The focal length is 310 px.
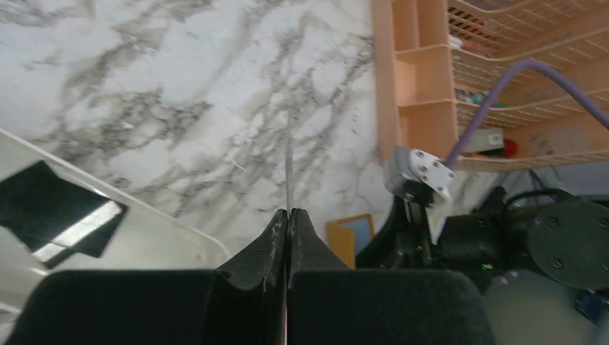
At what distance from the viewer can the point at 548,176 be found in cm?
70.1

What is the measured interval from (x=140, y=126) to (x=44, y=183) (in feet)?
0.317

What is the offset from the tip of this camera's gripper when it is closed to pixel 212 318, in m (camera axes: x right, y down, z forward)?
(-0.003, -0.003, -0.115)

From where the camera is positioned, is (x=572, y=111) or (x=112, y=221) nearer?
(x=112, y=221)

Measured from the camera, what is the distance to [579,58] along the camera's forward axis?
0.485 metres

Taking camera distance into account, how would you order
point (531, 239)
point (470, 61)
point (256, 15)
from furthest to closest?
point (470, 61) > point (256, 15) > point (531, 239)

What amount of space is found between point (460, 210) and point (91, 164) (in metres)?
0.545

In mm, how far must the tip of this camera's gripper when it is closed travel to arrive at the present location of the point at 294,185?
249

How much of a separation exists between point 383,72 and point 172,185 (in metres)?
0.336

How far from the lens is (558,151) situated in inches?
20.80

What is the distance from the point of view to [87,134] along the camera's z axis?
0.298m

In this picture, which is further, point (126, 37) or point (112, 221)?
point (126, 37)

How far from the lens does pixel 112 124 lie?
1.014 ft

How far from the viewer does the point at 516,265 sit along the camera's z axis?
26.0cm

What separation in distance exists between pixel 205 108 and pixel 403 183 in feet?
0.774

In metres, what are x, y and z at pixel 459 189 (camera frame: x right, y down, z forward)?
(0.270, 0.023, 0.551)

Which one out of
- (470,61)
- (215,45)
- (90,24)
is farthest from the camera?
(470,61)

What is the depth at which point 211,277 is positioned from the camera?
3.4 cm

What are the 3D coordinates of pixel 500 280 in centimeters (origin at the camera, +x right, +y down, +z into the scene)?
(35.7, 19.3, 57.1)

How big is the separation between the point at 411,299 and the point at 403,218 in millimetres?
297

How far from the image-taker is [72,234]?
283 millimetres

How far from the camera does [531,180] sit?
664mm

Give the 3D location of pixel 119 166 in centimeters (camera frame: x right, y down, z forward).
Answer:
(-18.8, -1.0, 30.8)

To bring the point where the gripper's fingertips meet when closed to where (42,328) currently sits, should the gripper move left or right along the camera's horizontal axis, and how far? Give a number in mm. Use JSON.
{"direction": "left", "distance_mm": 19}

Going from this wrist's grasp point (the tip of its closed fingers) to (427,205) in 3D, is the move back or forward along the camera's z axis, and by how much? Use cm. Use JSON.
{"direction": "forward", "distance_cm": 10.7}

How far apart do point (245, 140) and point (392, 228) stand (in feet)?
0.641

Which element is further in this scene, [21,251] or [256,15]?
[256,15]
